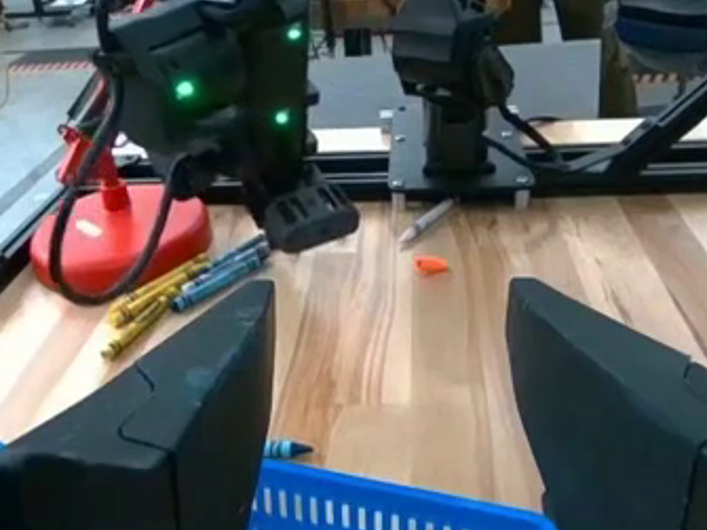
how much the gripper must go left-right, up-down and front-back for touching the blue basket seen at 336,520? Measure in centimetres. Left 0.9 cm, down 17.0 cm, forward 12.6 cm.
